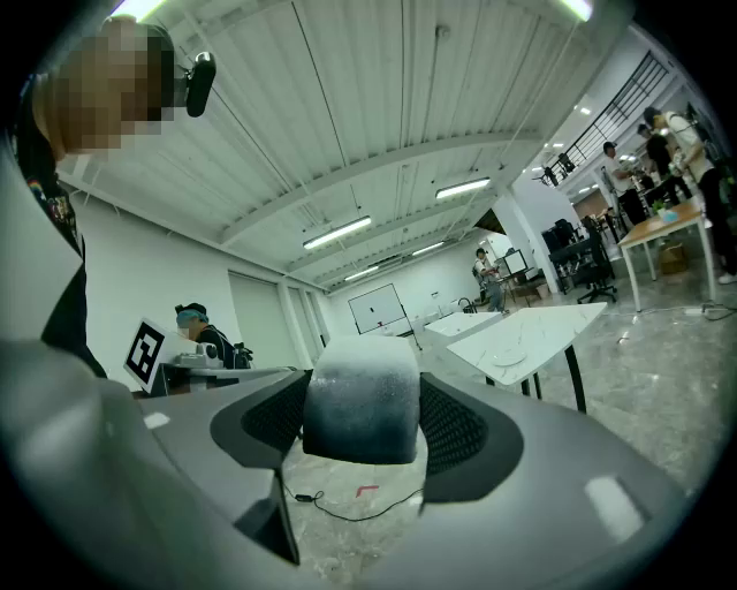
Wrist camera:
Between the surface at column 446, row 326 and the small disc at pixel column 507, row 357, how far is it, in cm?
roughly 211.3cm

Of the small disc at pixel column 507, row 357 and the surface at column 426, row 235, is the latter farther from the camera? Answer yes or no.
Yes

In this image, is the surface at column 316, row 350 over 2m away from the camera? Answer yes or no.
Yes

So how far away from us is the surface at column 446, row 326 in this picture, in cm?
Approximately 258.4cm.

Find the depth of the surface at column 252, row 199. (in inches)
71.2in, roughly.

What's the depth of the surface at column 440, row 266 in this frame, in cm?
Close to 528.0cm.

